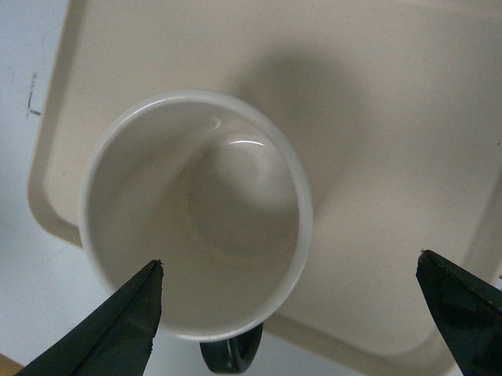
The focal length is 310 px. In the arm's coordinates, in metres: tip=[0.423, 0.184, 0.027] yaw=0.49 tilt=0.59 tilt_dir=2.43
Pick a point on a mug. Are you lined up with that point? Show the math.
Mug: at (196, 184)
Where the gripper would land: (281, 254)
Error right in the image ≈ -0.068 m
Error up in the image ≈ 0.028 m
Image right, in the arm's axes = (cos(yaw), sin(yaw)) = (cos(0.49), sin(0.49)) = (0.882, 0.471)
Image up, in the arm's axes = (-sin(yaw), cos(yaw)) = (-0.471, 0.882)
Move = error right · image right + error up · image up = -0.068 · (0.882, 0.471) + 0.028 · (-0.471, 0.882) = (-0.073, -0.007) m
Goal = tip + move = (0.423, 0.184) + (-0.073, -0.007) = (0.350, 0.177) m
Distance to move = √((-0.073)² + (-0.007)²) = 0.073 m
Lined up (within 0.02 m)? 0.073 ≥ 0.02, so no
